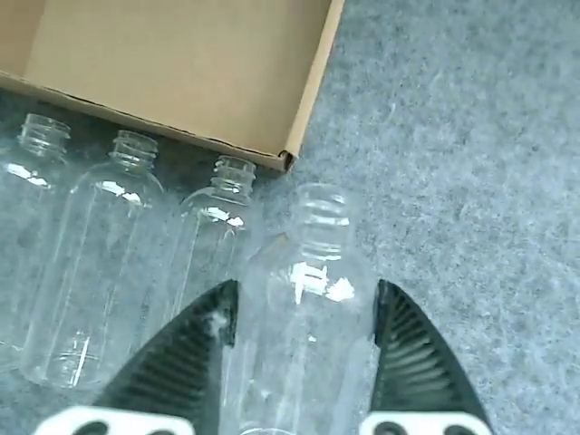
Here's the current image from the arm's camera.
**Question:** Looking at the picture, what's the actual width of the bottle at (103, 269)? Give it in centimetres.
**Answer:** 5.2

